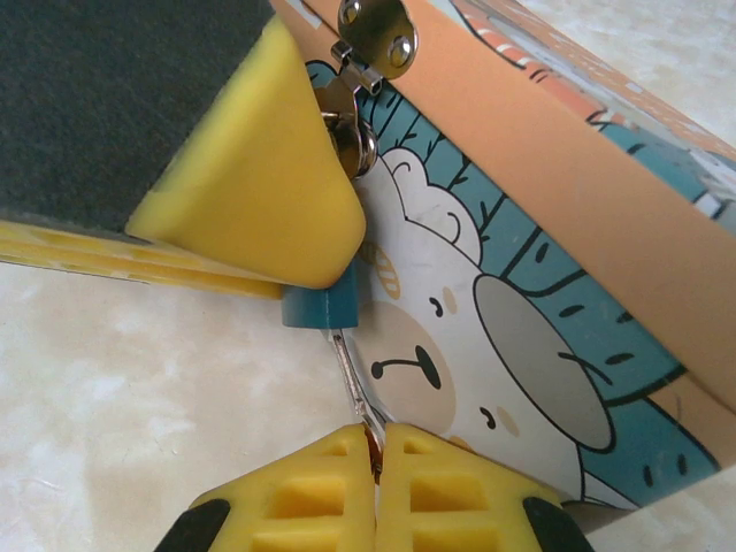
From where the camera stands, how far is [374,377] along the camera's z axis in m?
0.097

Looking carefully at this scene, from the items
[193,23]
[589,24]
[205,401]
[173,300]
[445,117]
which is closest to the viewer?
[193,23]

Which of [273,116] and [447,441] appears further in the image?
[447,441]

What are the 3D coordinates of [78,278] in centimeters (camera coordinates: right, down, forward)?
(-11.7, -0.1, 18.2)

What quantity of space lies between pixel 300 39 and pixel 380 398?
0.277 feet

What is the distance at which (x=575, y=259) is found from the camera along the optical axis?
2.47 inches

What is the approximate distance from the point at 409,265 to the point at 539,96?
0.119 feet

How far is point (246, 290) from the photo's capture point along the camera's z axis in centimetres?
9.6

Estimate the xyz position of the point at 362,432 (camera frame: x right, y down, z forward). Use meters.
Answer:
(-0.001, 0.029, 0.087)

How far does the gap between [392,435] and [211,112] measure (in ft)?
0.206

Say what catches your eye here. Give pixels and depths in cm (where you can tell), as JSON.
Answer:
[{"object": "hasp", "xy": [376, 35], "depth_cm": 8.3}, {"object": "padlock", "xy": [326, 306], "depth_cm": 8.5}, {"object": "key", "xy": [352, 385]}]

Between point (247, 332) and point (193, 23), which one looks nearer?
point (193, 23)

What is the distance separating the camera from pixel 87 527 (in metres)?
0.135

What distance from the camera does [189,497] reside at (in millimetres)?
140

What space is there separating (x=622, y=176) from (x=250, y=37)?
0.168 feet

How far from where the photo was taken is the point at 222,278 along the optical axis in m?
0.092

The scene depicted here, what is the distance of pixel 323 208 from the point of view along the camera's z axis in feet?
0.242

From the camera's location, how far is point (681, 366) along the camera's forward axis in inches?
2.18
